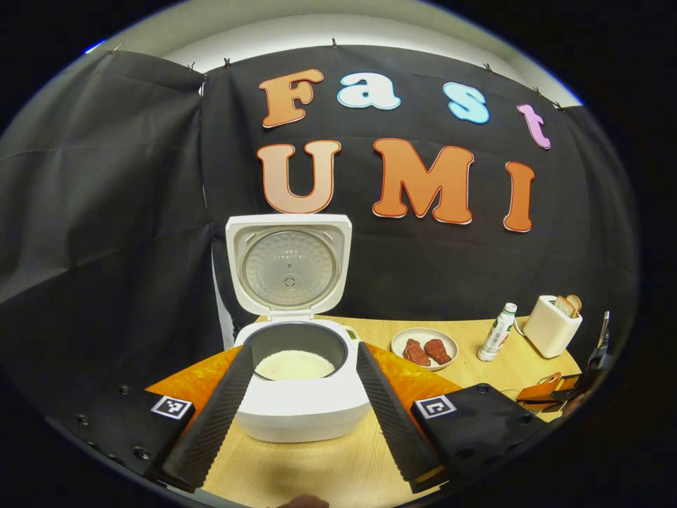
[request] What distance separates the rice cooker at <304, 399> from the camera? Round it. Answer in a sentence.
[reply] The distance from the camera to the rice cooker at <304, 399> is 0.24 metres.
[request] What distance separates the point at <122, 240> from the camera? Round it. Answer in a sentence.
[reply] The distance from the camera to the point at <122, 240> is 0.45 metres.
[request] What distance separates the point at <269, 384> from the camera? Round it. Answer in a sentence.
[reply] The distance from the camera to the point at <269, 384> is 0.26 metres.
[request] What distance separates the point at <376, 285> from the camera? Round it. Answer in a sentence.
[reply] The distance from the camera to the point at <376, 285> is 0.81 metres.
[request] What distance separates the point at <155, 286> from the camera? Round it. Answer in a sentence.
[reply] The distance from the camera to the point at <155, 286> is 0.60 metres.
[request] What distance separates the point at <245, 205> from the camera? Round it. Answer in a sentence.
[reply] The distance from the camera to the point at <245, 205> is 0.88 metres.
